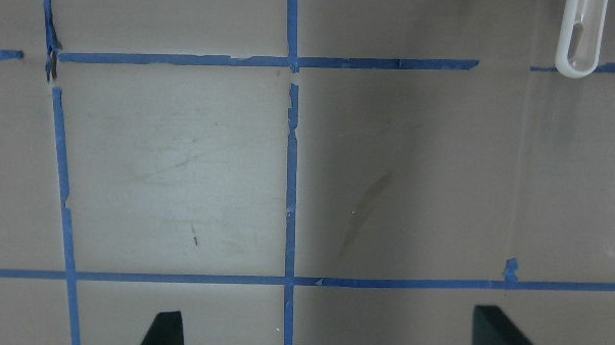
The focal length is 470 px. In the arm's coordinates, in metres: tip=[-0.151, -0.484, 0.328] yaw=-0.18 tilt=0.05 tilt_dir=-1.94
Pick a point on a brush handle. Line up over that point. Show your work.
Brush handle: at (579, 42)
Spot straight below the gripper: (307, 150)
Gap right in the image ≈ 0.227 m
Gap up in the image ≈ 0.100 m
Image right, in the arm's axes = (cos(yaw), sin(yaw)) = (cos(-0.18), sin(-0.18)) = (0.984, -0.179)
Image up, in the arm's axes = (-sin(yaw), cos(yaw)) = (0.179, 0.984)
Move = gap right · image right + gap up · image up = 0.227 · (0.984, -0.179) + 0.100 · (0.179, 0.984) = (0.241, 0.058) m
New position = tip + move = (-0.151, -0.484) + (0.241, 0.058) = (0.090, -0.426) m
Distance to move = √(0.241² + 0.058²) = 0.248 m
Lined up before the move (within 0.02 m)? 0.248 ≥ 0.02, so no
